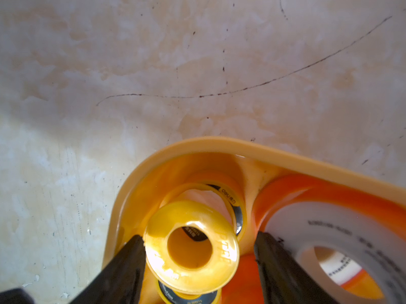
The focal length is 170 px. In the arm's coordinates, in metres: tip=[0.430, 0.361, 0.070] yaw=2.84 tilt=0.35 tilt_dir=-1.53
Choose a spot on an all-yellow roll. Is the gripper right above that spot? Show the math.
All-yellow roll: at (158, 263)
Where the gripper would land: (204, 233)
Gap right in the picture ≈ -0.023 m
Gap up in the picture ≈ -0.007 m
Picture right, in the arm's axes = (cos(yaw), sin(yaw)) = (cos(2.84), sin(2.84)) = (-0.955, 0.297)
Picture up, in the arm's axes = (-sin(yaw), cos(yaw)) = (-0.297, -0.955)
Move = gap right × picture right + gap up × picture up = -0.023 × (-0.955, 0.297) + (-0.007) × (-0.297, -0.955) = (0.024, 0.000) m
Goal = tip + move = (0.430, 0.361) + (0.024, 0.000) = (0.454, 0.361) m
Distance to move = √(0.024² + 0.000²) = 0.024 m
Lined up (within 0.02 m)? 0.024 ≥ 0.02, so no
